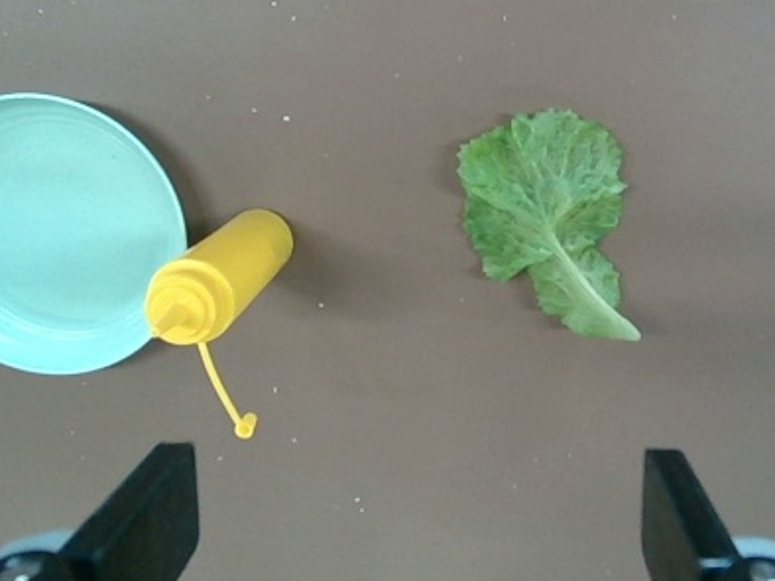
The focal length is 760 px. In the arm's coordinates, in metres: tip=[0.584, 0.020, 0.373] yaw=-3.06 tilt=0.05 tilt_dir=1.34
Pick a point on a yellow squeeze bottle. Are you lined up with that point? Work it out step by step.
Yellow squeeze bottle: at (199, 292)
Where the gripper would land: (464, 189)
Error right in the image ≈ -0.135 m
Error up in the image ≈ -0.030 m
Image right, in the arm's axes = (cos(yaw), sin(yaw)) = (cos(-3.06), sin(-3.06)) = (-0.997, -0.082)
Image up, in the arm's axes = (-sin(yaw), cos(yaw)) = (0.082, -0.997)
Move = error right · image right + error up · image up = -0.135 · (-0.997, -0.082) + (-0.030) · (0.082, -0.997) = (0.132, 0.041) m
New position = tip + move = (0.584, 0.020) + (0.132, 0.041) = (0.716, 0.061) m
Distance to move = √(0.132² + 0.041²) = 0.138 m
Lined up (within 0.02 m)? 0.138 ≥ 0.02, so no
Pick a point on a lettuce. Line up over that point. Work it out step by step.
Lettuce: at (539, 176)
Where the gripper would land: (464, 189)
Error right in the image ≈ 0.051 m
Error up in the image ≈ 0.008 m
Image right, in the arm's axes = (cos(yaw), sin(yaw)) = (cos(-3.06), sin(-3.06)) = (-0.997, -0.082)
Image up, in the arm's axes = (-sin(yaw), cos(yaw)) = (0.082, -0.997)
Move = error right · image right + error up · image up = 0.051 · (-0.997, -0.082) + 0.008 · (0.082, -0.997) = (-0.050, -0.012) m
New position = tip + move = (0.584, 0.020) + (-0.050, -0.012) = (0.534, 0.008) m
Distance to move = √((-0.050)² + (-0.012)²) = 0.051 m
Lined up before the move (within 0.02 m)? 0.051 ≥ 0.02, so no
